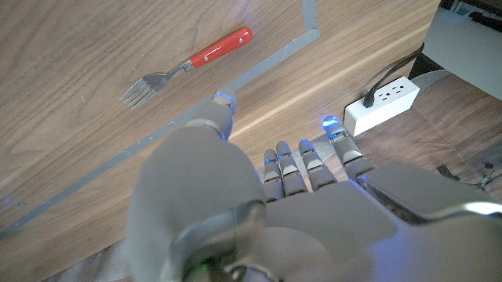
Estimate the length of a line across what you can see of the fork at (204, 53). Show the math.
Physical span: about 19.8 cm
Edge pixels: (124, 101), (249, 28)
Span in the image = sqrt((249 - 124)^2 + (101 - 28)^2) = 145 px
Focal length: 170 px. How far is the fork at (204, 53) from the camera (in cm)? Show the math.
Depth = focal length * physical span / span in the image = 170 * 19.8 / 145 = 23.2 cm
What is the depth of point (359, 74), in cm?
35.1
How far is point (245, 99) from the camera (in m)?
0.31
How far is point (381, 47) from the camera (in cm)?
31.8
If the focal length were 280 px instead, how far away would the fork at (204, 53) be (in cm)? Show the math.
Depth = focal length * physical span / span in the image = 280 * 19.8 / 145 = 38.2 cm
